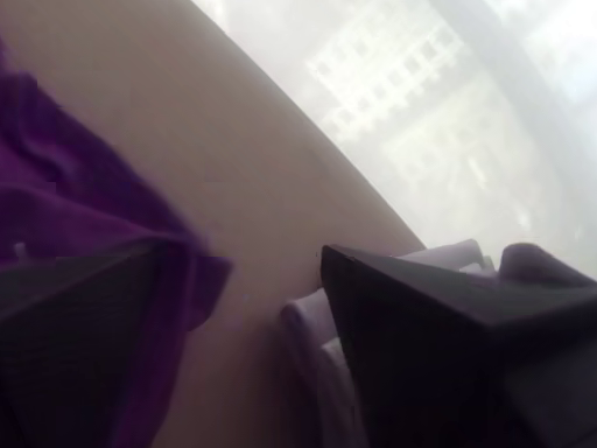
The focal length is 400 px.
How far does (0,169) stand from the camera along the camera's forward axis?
0.15m

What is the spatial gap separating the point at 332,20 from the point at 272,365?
1.441 feet

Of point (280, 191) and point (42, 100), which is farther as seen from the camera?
point (280, 191)

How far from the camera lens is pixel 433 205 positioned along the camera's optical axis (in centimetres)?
59.4

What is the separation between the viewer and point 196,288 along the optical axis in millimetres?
225

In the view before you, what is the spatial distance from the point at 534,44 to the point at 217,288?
0.48m

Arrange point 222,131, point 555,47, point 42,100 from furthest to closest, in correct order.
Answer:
point 555,47 → point 222,131 → point 42,100

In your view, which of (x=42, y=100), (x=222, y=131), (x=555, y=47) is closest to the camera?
(x=42, y=100)

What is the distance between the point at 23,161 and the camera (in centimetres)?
15.9

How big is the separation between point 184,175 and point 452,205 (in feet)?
1.49

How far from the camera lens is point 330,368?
198 millimetres

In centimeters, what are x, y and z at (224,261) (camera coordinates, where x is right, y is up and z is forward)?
(-4.5, -2.4, 24.6)

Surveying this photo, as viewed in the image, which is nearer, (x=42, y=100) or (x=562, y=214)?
(x=42, y=100)

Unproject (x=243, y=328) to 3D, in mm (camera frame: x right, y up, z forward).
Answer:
(-32, -64, 237)

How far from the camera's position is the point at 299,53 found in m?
0.52

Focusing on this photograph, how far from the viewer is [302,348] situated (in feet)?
0.74

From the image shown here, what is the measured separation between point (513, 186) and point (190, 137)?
0.48 metres

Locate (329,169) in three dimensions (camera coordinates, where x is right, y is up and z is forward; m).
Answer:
(0.028, 0.048, 0.356)

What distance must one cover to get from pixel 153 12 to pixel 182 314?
0.819 ft

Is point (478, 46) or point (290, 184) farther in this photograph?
point (478, 46)

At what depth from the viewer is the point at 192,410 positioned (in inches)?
7.68

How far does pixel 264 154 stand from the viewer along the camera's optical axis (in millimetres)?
308

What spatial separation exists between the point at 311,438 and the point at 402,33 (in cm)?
46.9
